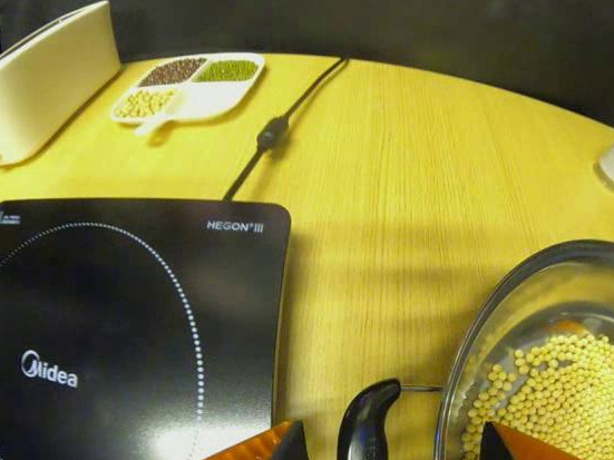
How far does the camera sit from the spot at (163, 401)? 147mm
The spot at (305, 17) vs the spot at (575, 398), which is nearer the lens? the spot at (575, 398)
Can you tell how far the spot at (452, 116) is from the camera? 347mm
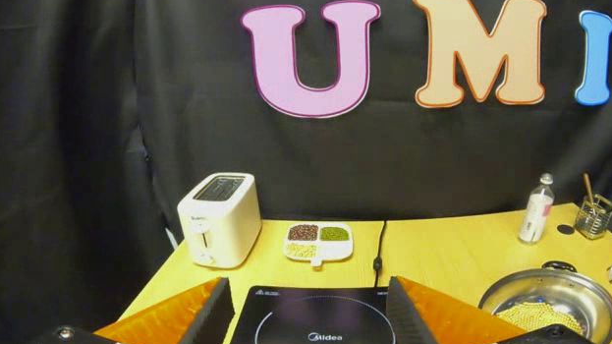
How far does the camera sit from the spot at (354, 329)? 398mm
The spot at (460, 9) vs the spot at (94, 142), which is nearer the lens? the spot at (460, 9)
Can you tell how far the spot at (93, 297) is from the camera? 669mm
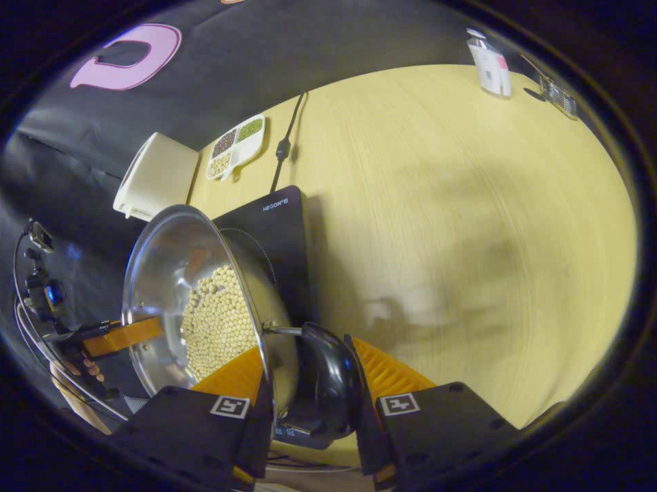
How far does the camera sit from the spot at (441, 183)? 211mm
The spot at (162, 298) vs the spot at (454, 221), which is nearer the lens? the spot at (454, 221)
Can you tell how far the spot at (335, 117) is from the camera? 303mm
